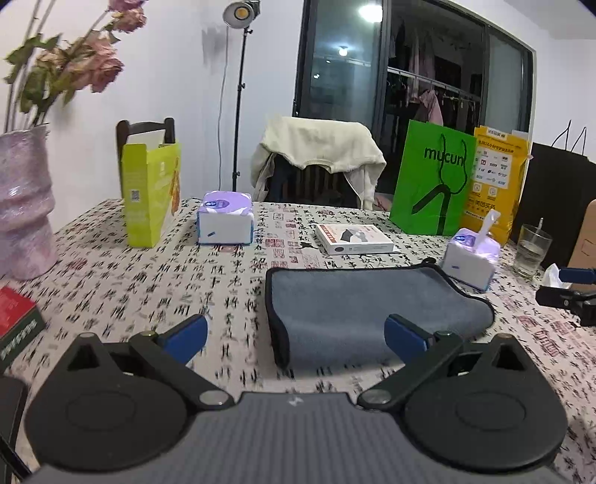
What distance separates the tabletop at <148, 282> from the camera, in cm? ~34.9 centimetres.
